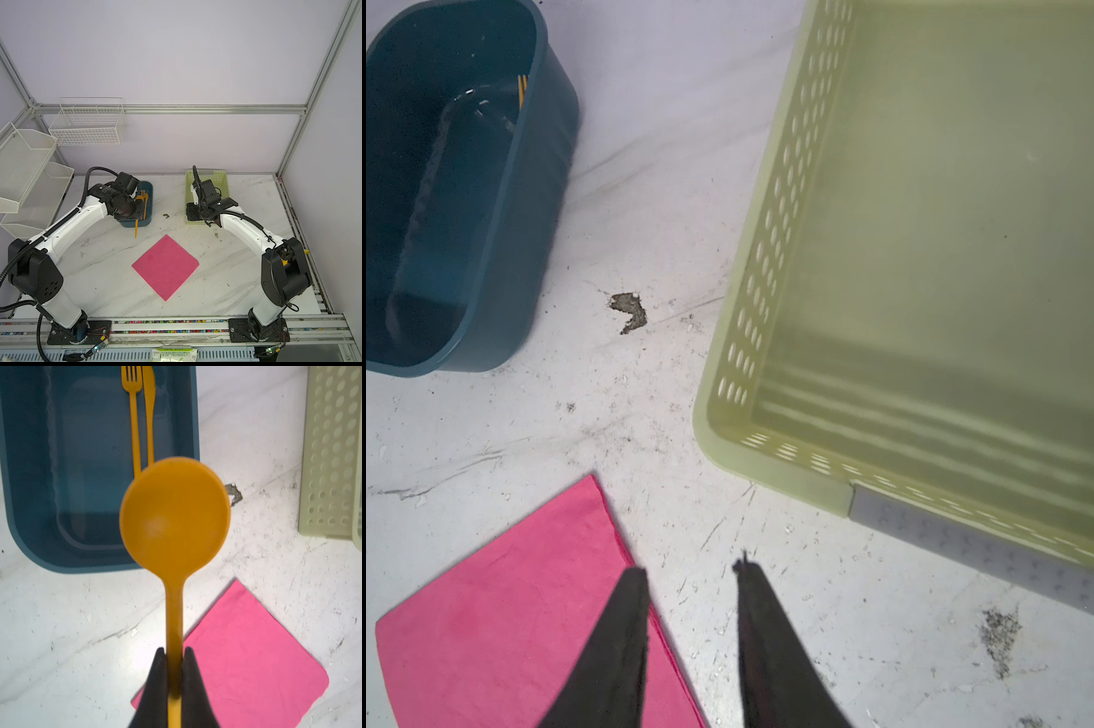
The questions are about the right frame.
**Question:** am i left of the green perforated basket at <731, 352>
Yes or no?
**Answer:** yes

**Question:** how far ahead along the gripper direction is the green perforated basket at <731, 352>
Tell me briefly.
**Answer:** Something like 10 cm.

